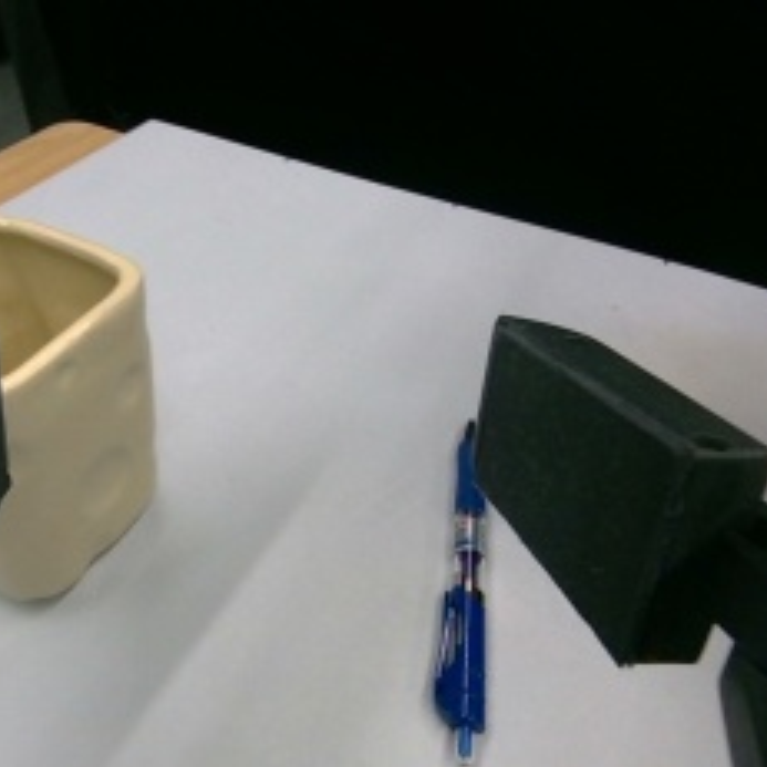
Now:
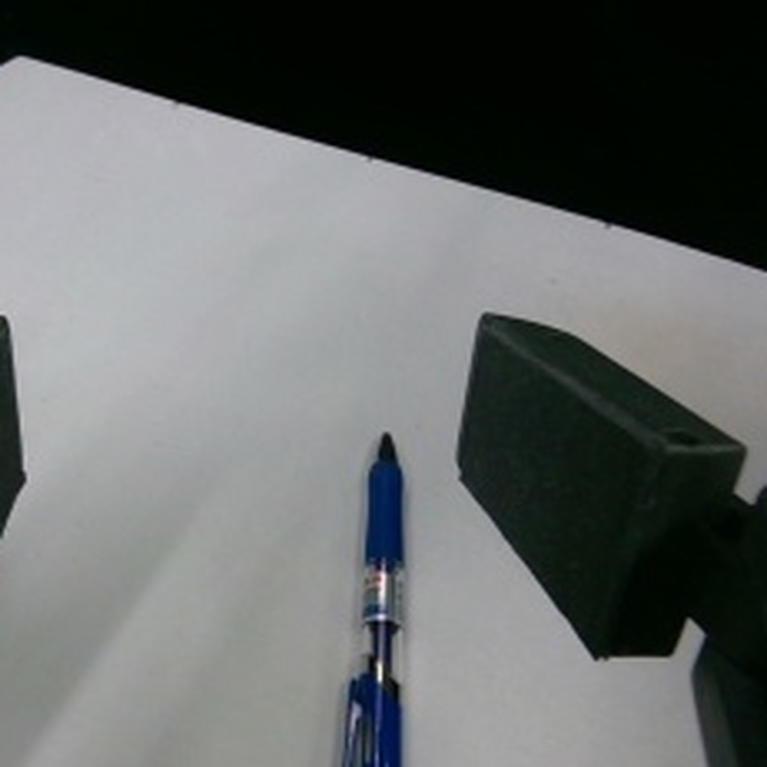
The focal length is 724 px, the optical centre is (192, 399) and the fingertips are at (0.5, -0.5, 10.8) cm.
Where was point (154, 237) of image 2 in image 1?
[273, 270]
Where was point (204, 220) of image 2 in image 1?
[313, 256]
